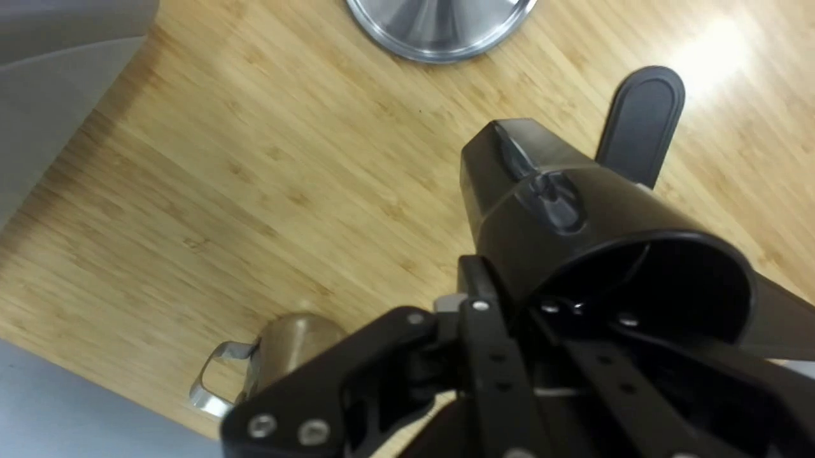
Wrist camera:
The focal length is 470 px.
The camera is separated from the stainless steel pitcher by 12.9 in.
